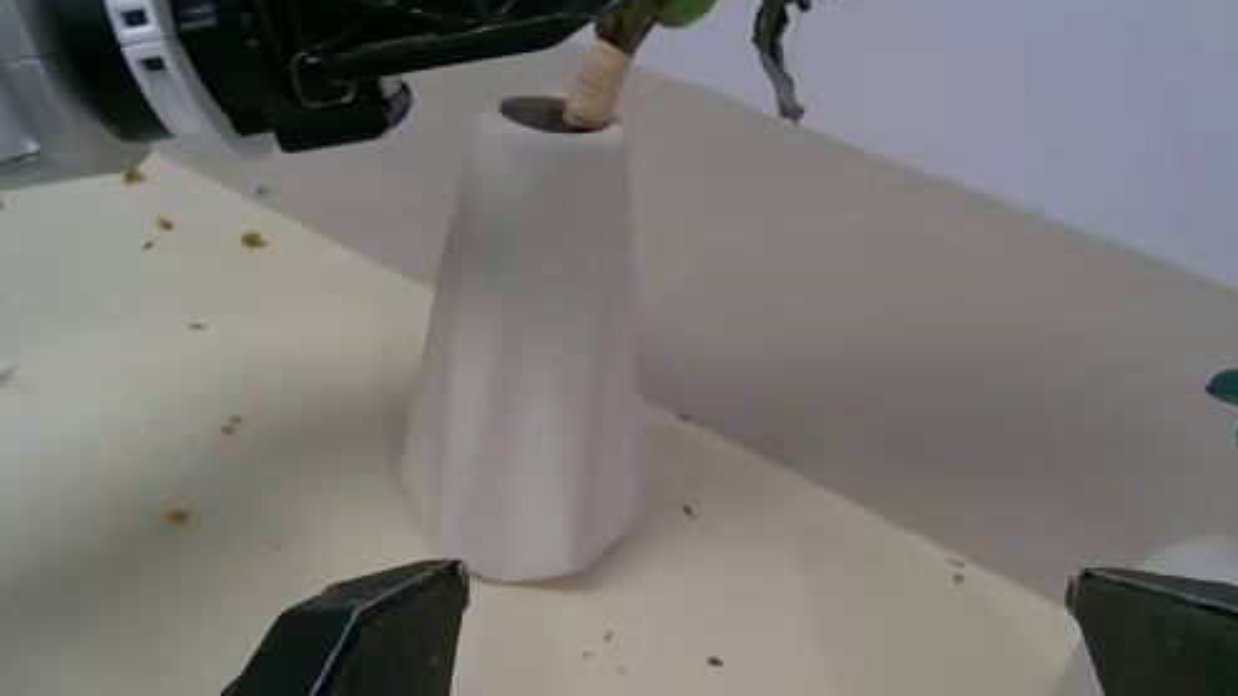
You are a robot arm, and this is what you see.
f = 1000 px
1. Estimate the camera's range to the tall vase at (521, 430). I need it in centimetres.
30.1
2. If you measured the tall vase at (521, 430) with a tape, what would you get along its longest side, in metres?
0.149
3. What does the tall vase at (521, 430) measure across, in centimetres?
6.1
